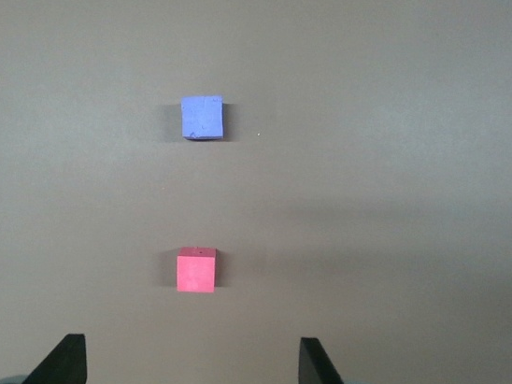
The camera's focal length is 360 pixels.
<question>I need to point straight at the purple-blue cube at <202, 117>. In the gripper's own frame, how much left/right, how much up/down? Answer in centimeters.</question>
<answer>left by 1.1 centimeters, then up by 18.3 centimeters</answer>
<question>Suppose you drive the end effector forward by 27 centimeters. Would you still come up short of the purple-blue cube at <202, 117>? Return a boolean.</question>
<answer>true</answer>
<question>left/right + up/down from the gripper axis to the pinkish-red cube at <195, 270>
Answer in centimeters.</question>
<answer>left by 2.3 centimeters, then down by 5.3 centimeters</answer>
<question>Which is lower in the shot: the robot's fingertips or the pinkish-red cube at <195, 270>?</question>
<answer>the robot's fingertips</answer>
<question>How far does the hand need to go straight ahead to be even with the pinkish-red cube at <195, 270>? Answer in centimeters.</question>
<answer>41.1 centimeters</answer>
